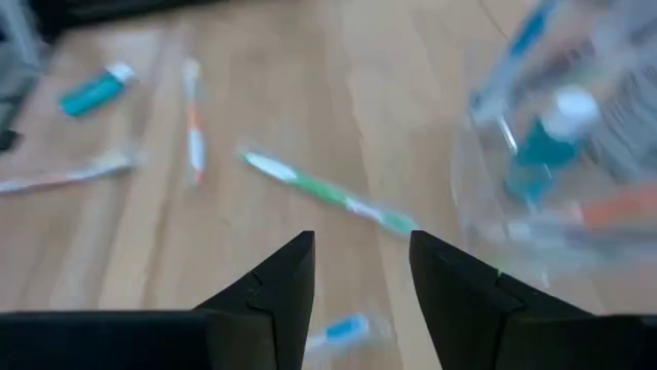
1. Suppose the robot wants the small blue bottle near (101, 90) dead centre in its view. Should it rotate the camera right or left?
left
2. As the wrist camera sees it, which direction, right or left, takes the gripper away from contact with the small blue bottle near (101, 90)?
right
